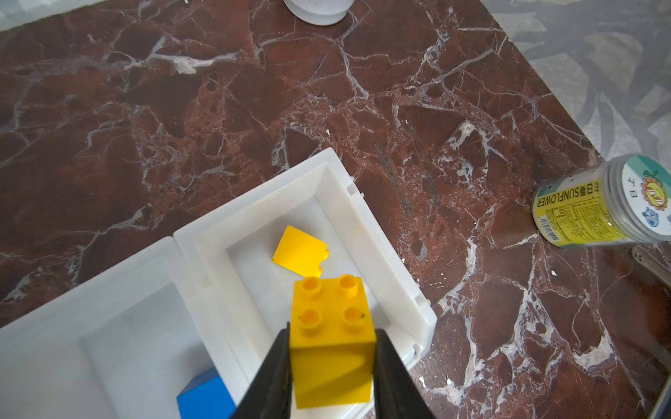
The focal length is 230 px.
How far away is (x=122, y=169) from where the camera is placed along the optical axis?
8.69 inches

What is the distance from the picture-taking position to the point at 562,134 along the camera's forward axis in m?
0.345

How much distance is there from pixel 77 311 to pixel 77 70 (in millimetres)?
234

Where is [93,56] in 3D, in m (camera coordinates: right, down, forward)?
(-0.244, -0.144, 0.238)

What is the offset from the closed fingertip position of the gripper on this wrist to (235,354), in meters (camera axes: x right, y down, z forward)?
(-0.057, 0.029, 0.044)

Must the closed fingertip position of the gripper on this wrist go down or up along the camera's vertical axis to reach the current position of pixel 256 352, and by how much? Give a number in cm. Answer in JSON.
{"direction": "down", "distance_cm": 3.0}

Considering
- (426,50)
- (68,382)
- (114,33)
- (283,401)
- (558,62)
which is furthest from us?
(558,62)

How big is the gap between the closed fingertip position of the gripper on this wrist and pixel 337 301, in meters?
0.016

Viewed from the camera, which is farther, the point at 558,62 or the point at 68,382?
the point at 558,62

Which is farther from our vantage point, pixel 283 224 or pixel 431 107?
pixel 431 107

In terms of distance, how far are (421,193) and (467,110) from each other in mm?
140

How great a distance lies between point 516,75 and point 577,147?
0.133 m

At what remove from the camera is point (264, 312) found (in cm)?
21.3

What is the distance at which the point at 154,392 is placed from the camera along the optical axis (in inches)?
7.38

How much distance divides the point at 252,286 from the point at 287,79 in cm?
21.7

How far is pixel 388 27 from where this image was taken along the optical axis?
0.324 m

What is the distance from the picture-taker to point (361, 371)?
86 millimetres

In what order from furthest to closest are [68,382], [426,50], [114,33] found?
[426,50], [114,33], [68,382]

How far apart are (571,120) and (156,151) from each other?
0.553 meters

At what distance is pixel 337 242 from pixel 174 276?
0.467 ft

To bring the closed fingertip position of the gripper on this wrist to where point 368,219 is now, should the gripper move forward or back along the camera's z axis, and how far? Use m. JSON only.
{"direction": "forward", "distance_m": 0.080}

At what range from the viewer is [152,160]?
0.228 m

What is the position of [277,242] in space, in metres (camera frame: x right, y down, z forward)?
(-0.055, 0.031, 0.229)

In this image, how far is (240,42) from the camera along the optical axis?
274 mm

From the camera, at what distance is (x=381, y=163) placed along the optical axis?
0.906 ft

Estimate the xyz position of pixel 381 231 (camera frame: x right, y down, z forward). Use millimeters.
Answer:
(35, 16, 173)

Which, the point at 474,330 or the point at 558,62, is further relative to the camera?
the point at 558,62
